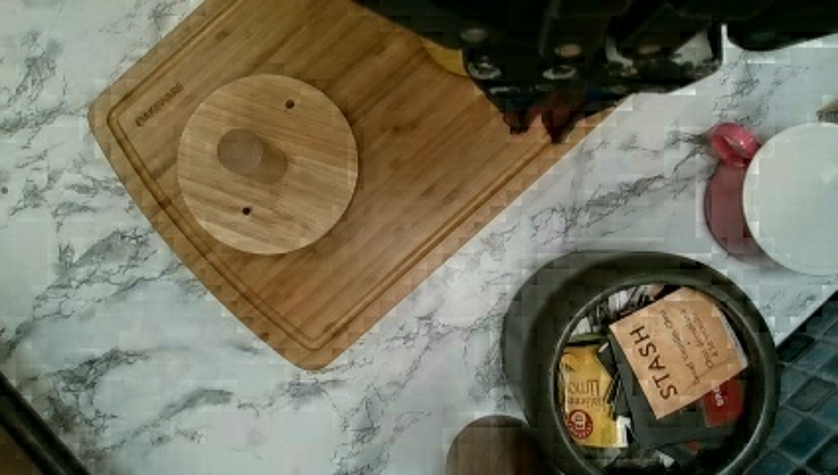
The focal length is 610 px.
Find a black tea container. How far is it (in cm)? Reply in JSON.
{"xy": [649, 365], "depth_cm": 38.9}
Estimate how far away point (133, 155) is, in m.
0.51
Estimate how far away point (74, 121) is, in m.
0.53
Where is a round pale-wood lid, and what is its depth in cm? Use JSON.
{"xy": [267, 165], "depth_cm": 43.5}
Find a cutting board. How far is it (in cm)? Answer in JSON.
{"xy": [416, 169], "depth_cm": 50.8}
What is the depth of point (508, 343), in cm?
48.9
